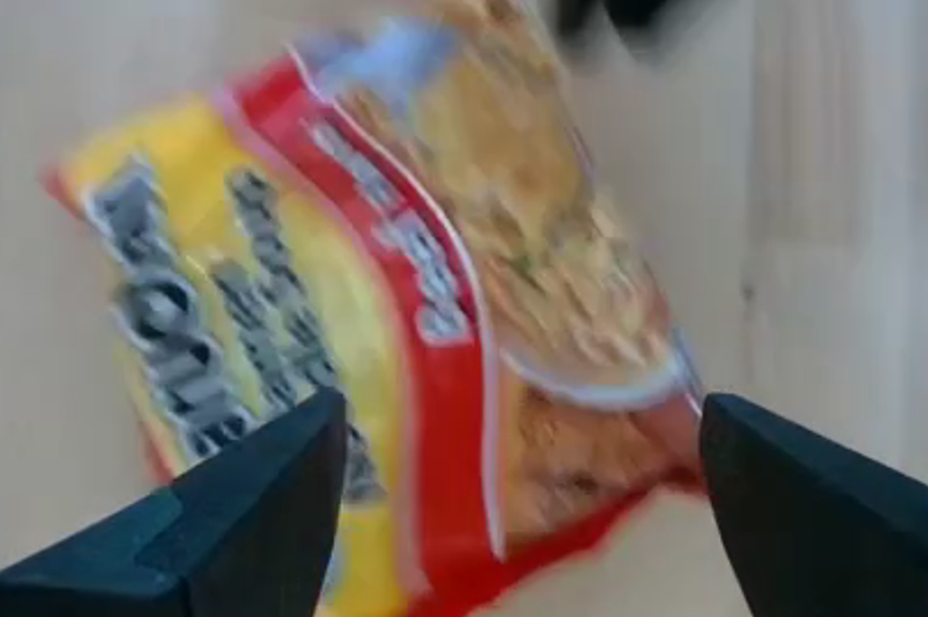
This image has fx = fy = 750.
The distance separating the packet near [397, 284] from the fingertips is 5.2 cm.
